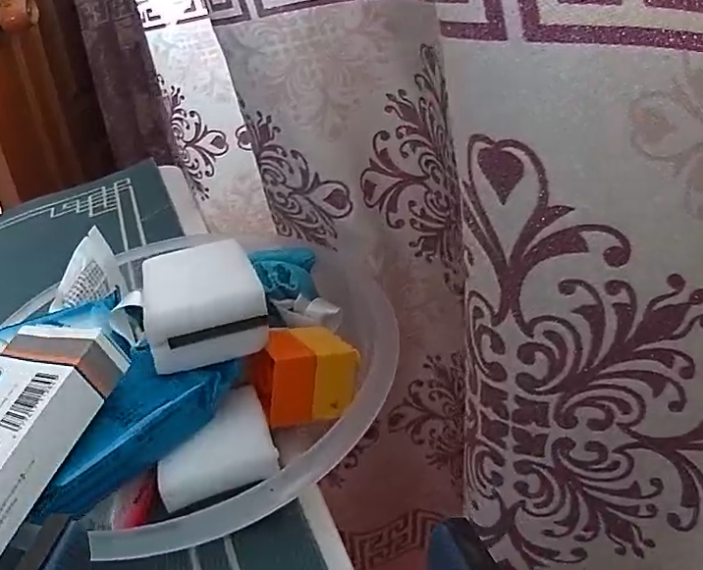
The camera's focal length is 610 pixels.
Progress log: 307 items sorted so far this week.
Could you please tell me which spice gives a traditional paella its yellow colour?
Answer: Saffron
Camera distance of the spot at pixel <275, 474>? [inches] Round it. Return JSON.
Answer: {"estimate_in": 8}
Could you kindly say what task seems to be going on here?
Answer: Picking or placing small items in a bowl
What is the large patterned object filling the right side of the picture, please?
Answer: A patterned curtain
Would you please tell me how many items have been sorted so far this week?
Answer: 307 items
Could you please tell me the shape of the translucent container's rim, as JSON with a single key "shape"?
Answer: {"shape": "round"}
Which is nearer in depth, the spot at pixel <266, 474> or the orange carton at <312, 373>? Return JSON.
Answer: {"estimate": "spot at pixel <266, 474>"}
